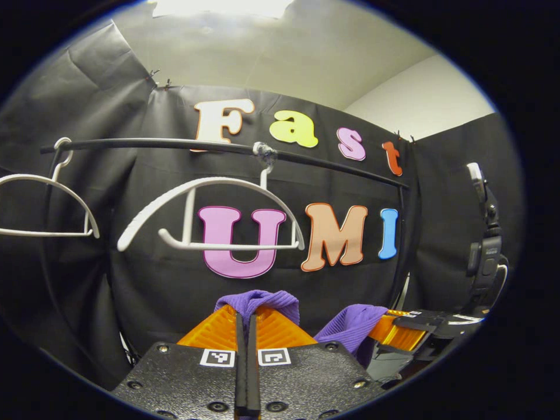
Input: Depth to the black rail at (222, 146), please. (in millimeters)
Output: 250 millimeters
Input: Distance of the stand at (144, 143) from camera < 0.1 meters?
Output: no
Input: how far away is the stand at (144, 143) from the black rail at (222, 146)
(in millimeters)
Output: 117 millimeters
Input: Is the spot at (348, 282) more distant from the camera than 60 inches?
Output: no
